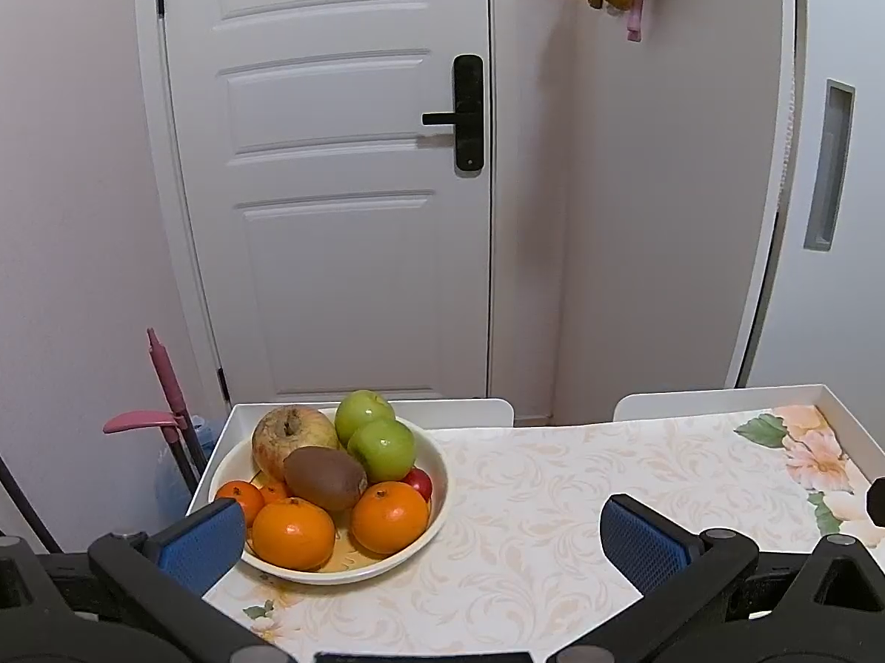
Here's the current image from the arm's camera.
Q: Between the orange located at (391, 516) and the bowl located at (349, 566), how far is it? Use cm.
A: Approximately 5.3 centimetres.
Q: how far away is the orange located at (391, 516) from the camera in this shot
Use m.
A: Approximately 0.383 metres.
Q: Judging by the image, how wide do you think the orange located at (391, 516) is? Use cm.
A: I'd put it at 5.7 centimetres.
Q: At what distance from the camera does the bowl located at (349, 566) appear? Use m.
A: It's 0.391 metres away.
